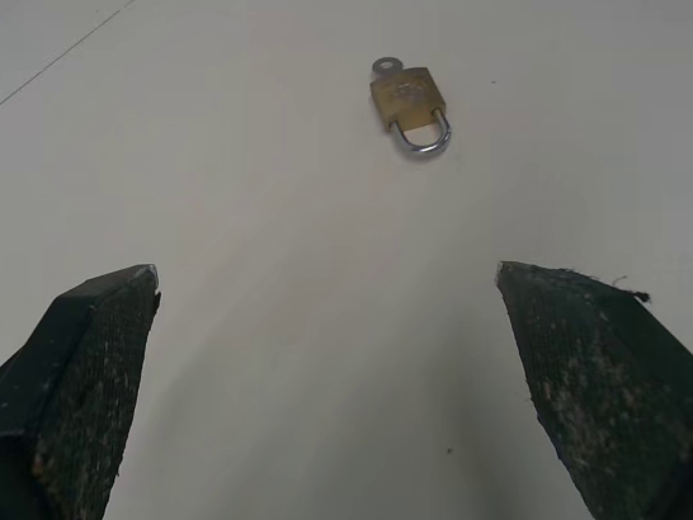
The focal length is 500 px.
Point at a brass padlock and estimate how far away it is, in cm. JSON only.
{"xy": [409, 103], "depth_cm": 18.6}
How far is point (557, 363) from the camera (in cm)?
8.1
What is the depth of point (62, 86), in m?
0.267
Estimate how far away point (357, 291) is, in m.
0.159
